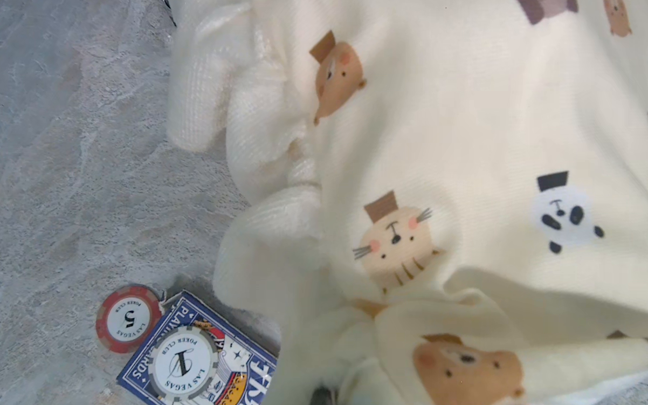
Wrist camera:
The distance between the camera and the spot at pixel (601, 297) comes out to 98 mm.
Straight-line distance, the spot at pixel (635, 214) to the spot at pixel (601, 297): 26 mm.
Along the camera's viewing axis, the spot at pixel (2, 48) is 292 mm out.
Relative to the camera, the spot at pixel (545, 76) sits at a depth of 104 mm.
